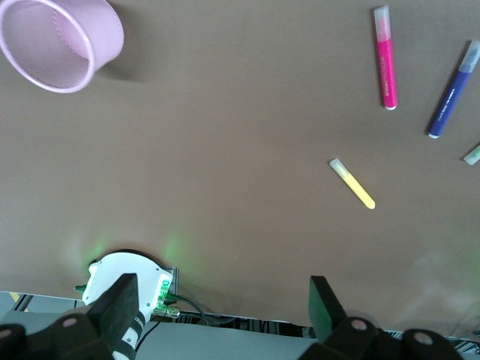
To aim at the dark purple marker located at (451, 89), where should the TCP go, across and up or down?
a. right by 29.1 cm / up by 16.7 cm
b. left by 29.1 cm / down by 16.7 cm
c. right by 29.1 cm / down by 16.7 cm
d. left by 29.1 cm / up by 16.7 cm
a
Horizontal alignment with the pink cup requires moving which way, left or right?
a. left
b. right
a
Tell me whether the yellow marker located at (352, 184) sits left of the fingers.
a. Yes
b. No
b
What left-right shift would put the TCP in line with the pink marker located at (385, 59)?
a. left by 19.1 cm
b. right by 19.1 cm
b
